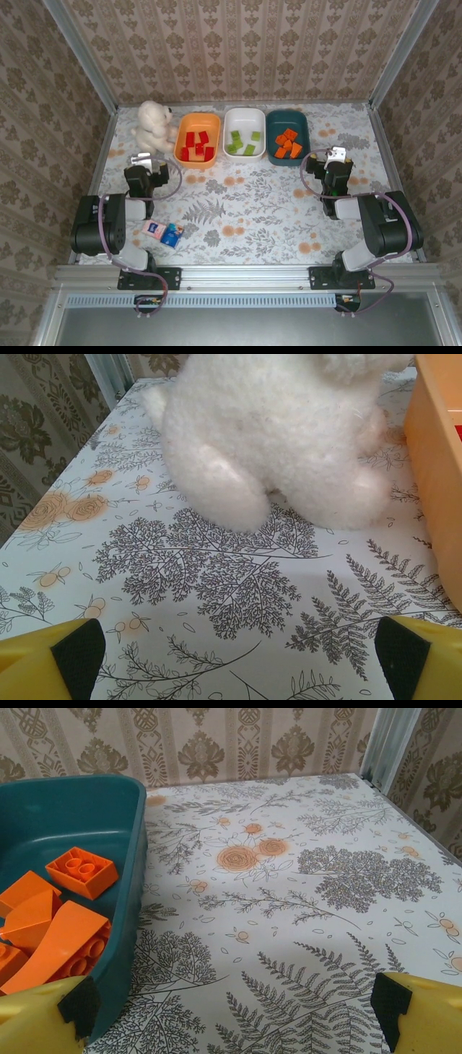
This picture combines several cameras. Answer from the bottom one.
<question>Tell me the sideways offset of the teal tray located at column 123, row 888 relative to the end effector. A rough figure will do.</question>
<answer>The off-center distance of the teal tray located at column 123, row 888 from the gripper centerline is 6 centimetres to the left.</answer>
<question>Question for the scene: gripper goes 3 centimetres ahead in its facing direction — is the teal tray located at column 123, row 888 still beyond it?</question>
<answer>yes</answer>
